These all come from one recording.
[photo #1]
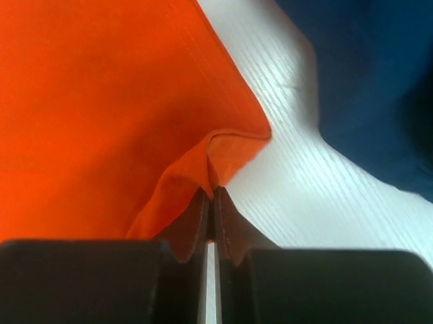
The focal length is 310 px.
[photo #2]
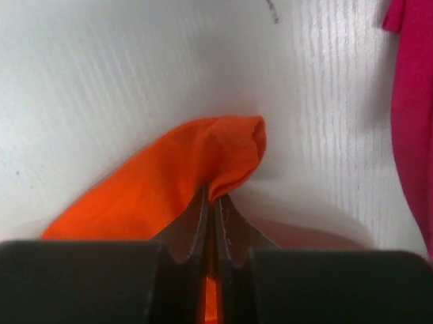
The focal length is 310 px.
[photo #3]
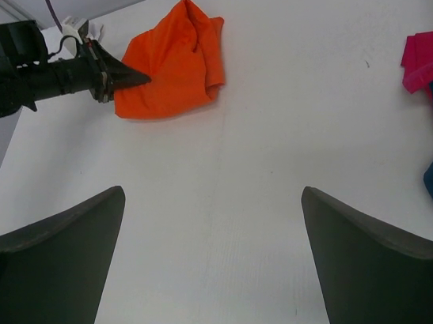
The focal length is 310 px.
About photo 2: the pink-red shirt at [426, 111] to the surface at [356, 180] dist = 1.9in
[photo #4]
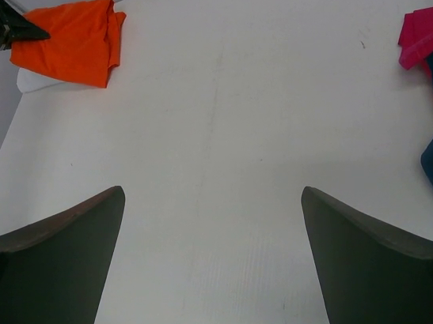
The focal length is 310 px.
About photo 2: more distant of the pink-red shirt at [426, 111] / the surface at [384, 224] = the surface at [384, 224]
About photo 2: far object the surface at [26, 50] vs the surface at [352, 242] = the surface at [352, 242]
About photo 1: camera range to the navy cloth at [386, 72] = 5.5in
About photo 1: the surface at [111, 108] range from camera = 8.1in
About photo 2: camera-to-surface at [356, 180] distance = 5.8in
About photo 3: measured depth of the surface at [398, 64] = 15.9in
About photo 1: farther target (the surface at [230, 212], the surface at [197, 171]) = the surface at [197, 171]
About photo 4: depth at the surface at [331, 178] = 14.0in
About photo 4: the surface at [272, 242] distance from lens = 14.1in
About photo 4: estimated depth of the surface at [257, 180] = 15.6in
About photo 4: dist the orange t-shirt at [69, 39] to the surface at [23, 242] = 26.3in
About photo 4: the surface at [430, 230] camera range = 11.6in
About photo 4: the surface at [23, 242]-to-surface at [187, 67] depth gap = 17.9in
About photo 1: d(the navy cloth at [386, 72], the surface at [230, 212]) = 3.8in
